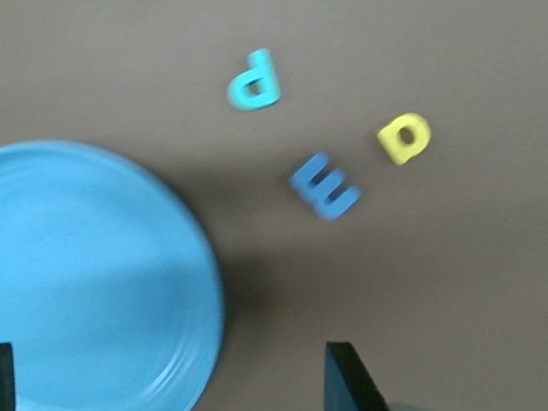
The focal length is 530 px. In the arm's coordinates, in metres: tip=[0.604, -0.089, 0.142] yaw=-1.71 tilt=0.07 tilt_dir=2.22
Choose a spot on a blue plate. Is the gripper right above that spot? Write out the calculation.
Blue plate: pixel (53, 249)
Spot straight below the gripper: (197, 233)
Error right in the image ≈ -0.088 m
Error up in the image ≈ -0.014 m
Image right, in the arm's axes = (cos(yaw), sin(yaw)) = (cos(-1.71), sin(-1.71)) = (-0.139, -0.990)
Image up, in the arm's axes = (-sin(yaw), cos(yaw)) = (0.990, -0.139)
Move = error right × image right + error up × image up = -0.088 × (-0.139, -0.990) + (-0.014) × (0.990, -0.139) = (-0.002, 0.089) m
New position = tip + move = (0.604, -0.089) + (-0.002, 0.089) = (0.602, 0.000) m
Length of the move = √((-0.002)² + 0.089²) = 0.089 m
Lined up (within 0.02 m)? 0.089 ≥ 0.02, so no
